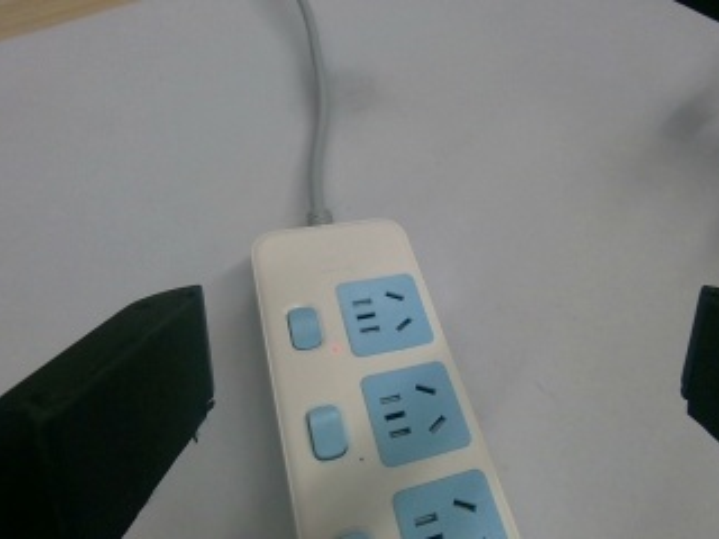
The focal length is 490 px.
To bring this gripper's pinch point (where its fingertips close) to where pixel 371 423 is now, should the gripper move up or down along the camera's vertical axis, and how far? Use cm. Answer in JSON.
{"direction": "down", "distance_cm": 4.8}

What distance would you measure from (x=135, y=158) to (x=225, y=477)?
6.92 inches

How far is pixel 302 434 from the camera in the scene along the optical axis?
0.17m

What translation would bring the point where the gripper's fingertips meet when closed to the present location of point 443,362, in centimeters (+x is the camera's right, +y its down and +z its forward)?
(1.4, 3.0, 8.0)

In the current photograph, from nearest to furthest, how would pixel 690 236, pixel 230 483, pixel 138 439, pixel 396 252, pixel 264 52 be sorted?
pixel 138 439, pixel 230 483, pixel 396 252, pixel 690 236, pixel 264 52

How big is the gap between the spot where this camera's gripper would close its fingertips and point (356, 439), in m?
0.08

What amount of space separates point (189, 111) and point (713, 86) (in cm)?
41.0

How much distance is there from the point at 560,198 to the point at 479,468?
0.18m

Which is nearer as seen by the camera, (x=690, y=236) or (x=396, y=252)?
(x=396, y=252)

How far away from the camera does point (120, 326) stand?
7.4cm

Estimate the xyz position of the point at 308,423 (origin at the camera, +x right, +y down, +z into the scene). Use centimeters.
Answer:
(-1.7, 5.4, 17.4)

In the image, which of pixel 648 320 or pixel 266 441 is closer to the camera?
pixel 266 441

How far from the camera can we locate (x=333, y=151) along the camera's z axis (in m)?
0.29

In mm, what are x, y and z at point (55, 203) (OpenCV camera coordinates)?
(-148, -33, 252)

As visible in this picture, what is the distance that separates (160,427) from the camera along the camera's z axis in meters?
0.07

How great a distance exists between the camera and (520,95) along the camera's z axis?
0.34 m

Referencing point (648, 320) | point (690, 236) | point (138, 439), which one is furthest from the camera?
point (690, 236)

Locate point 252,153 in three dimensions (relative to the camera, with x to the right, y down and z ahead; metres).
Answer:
(-0.060, -0.066, 0.284)

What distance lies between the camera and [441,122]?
12.49 inches

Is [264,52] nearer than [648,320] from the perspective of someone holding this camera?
No

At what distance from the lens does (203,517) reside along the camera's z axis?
0.596 ft

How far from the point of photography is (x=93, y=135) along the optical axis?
0.28 meters

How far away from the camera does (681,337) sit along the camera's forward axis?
24.3cm

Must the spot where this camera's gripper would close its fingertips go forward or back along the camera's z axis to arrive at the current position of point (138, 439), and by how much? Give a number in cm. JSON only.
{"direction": "back", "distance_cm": 4.2}

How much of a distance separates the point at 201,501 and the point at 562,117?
1.045 feet

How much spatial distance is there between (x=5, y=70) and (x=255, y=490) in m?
0.28

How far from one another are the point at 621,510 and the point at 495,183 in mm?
184
